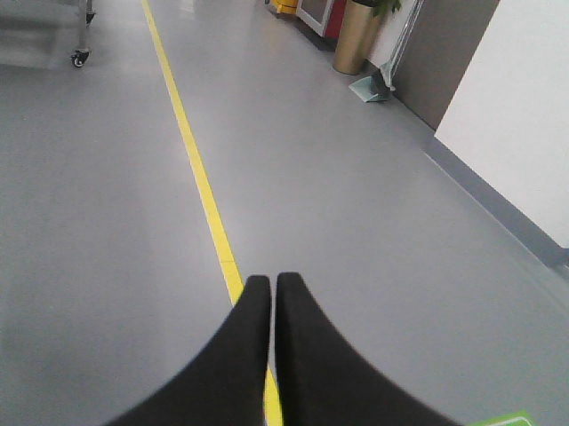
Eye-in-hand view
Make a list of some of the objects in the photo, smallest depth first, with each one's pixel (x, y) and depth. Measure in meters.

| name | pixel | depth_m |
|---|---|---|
| gray dustpan | [377, 87] | 3.199 |
| brown cylindrical planter | [359, 29] | 3.333 |

